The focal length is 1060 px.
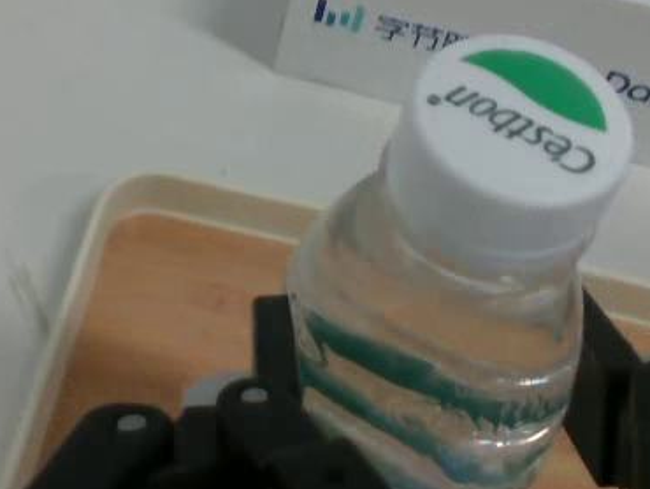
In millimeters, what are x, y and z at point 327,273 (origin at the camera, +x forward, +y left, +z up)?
(169, 0, -5)

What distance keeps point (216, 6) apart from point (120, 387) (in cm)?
17.5

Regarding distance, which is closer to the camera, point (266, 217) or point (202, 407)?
point (202, 407)

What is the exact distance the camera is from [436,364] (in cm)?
16.0

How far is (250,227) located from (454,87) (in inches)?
9.10

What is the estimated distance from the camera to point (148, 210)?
1.221 feet

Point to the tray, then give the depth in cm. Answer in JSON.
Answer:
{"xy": [158, 308], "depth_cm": 35.6}

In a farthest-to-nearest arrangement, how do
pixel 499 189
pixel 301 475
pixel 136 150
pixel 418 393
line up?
pixel 136 150 → pixel 418 393 → pixel 499 189 → pixel 301 475

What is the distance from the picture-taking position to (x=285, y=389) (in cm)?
14.6

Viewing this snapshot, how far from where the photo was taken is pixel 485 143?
0.472ft

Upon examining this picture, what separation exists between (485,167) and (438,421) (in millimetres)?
45

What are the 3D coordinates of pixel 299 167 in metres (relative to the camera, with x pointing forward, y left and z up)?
(0.401, 0.010, 0.029)

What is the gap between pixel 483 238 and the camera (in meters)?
0.144

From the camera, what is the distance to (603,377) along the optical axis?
0.166 meters

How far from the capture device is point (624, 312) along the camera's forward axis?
1.295 ft

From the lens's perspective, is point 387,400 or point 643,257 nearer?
point 387,400

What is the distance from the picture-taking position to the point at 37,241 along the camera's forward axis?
36.4cm

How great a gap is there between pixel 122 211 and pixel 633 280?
0.596 ft
